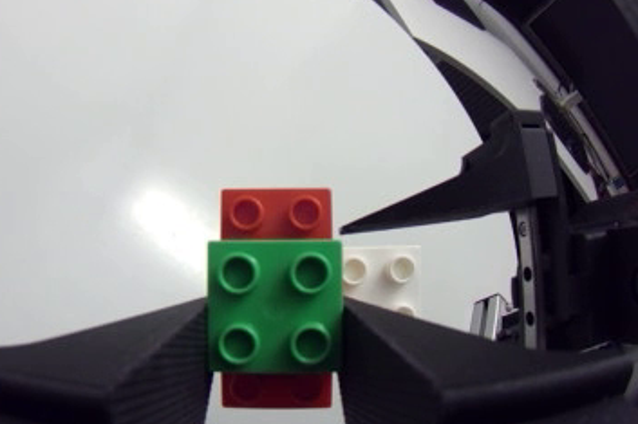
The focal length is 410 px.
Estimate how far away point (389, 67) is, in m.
0.65
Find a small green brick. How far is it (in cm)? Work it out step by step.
Location: (273, 278)
Edge pixels: (208, 306), (340, 306)
Apparent size = 340 - 208 = 132 px
True size ~ 3.2 cm
Distance from the camera = focal length * true size / apparent size = 410 * 3.2 / 132 = 9.9 cm
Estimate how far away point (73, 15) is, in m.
0.37
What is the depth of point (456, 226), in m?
0.52
